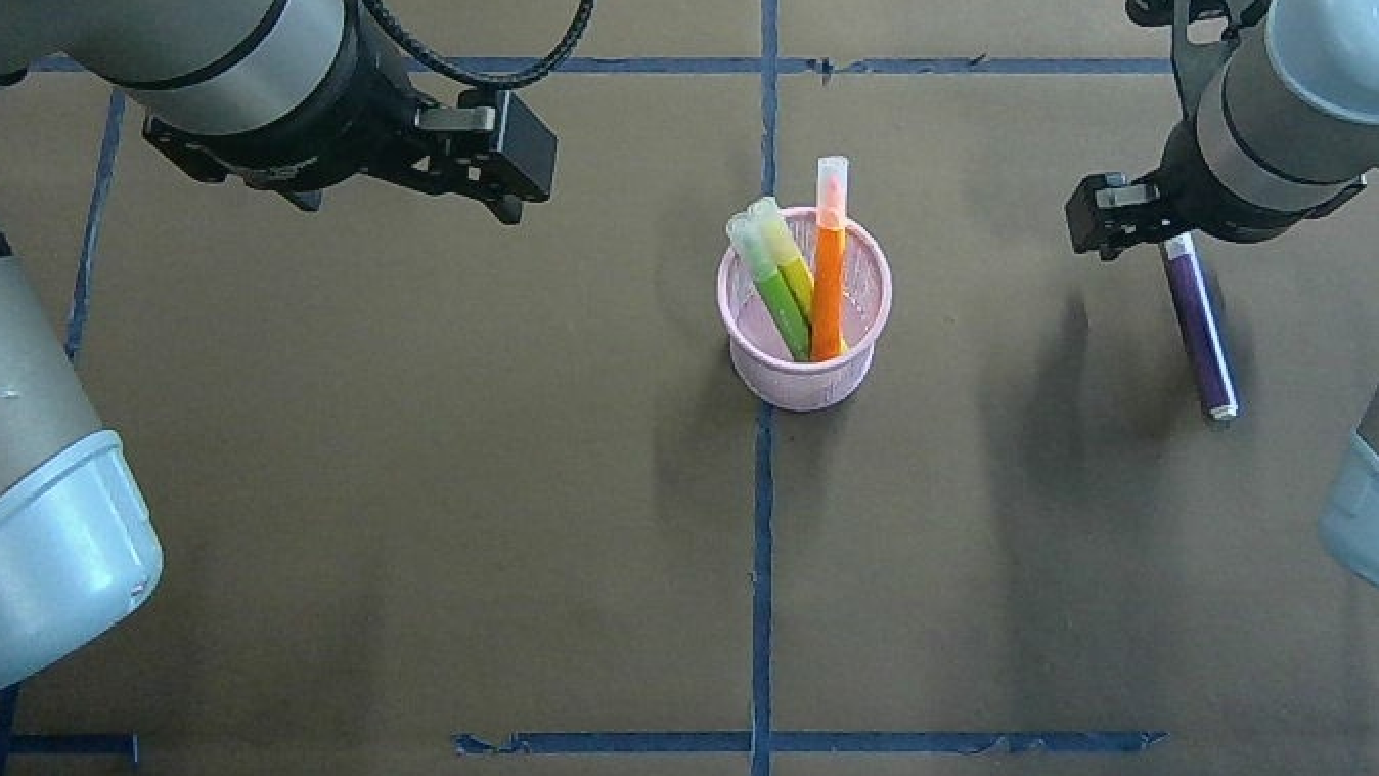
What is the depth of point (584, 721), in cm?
75.9
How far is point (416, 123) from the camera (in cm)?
53.0
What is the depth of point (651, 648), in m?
0.771
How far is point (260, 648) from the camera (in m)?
0.767
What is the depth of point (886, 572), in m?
0.788
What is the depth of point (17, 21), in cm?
36.3
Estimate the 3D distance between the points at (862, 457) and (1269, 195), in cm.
29.4
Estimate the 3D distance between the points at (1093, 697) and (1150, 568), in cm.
7.7
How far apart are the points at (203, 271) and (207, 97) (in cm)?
45.8
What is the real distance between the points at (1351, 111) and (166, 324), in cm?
65.4
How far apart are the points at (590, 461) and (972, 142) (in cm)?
30.1
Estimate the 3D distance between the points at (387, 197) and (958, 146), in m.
0.349
